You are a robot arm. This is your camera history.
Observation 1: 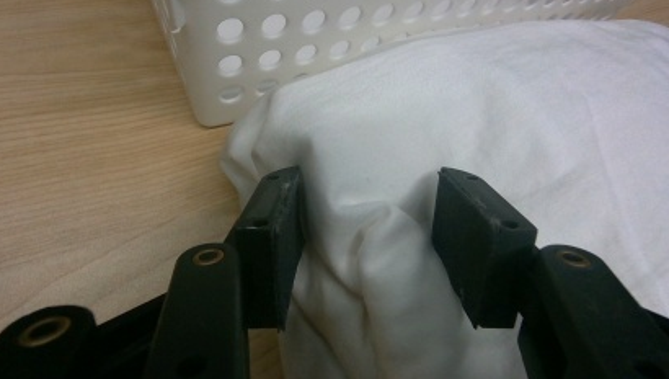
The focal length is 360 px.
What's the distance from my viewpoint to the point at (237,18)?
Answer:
The point at (237,18) is at a depth of 0.110 m.
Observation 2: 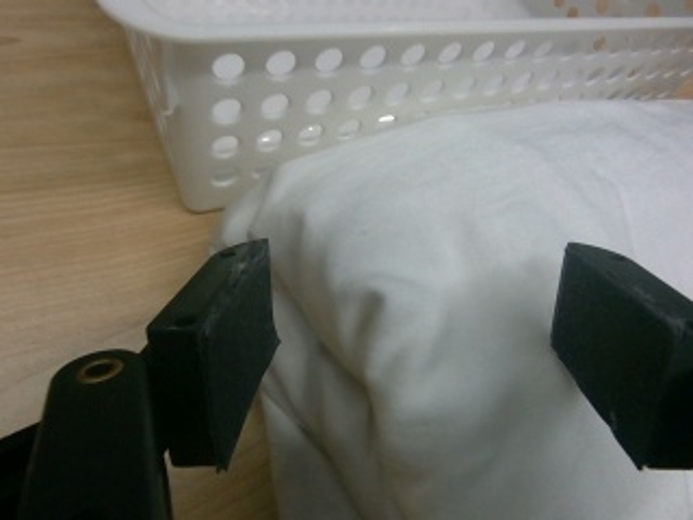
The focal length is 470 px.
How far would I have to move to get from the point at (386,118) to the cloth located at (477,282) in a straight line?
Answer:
The straight-line distance between the point at (386,118) and the cloth located at (477,282) is 0.087 m.
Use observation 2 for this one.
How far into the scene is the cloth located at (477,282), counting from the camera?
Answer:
Judging by eye, the cloth located at (477,282) is 0.110 m from the camera.
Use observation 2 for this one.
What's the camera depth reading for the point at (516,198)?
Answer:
The distance from the camera to the point at (516,198) is 0.141 m.
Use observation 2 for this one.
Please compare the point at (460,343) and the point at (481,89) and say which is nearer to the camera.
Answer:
Depth-wise, of the point at (460,343) and the point at (481,89), the nearer is the point at (460,343).
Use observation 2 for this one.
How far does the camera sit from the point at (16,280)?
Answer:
Looking through the camera, the point at (16,280) is about 0.156 m away.
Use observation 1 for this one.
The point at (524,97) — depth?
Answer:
From the lens, the point at (524,97) is about 0.122 m away.
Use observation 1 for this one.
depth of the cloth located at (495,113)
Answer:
The camera is separated from the cloth located at (495,113) by 0.119 m.
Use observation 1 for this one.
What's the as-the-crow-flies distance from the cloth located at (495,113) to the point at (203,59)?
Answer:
Straight-line distance, the cloth located at (495,113) to the point at (203,59): 0.101 m.
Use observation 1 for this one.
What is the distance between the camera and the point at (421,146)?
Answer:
From where the picture was taken, the point at (421,146) is about 0.108 m away.
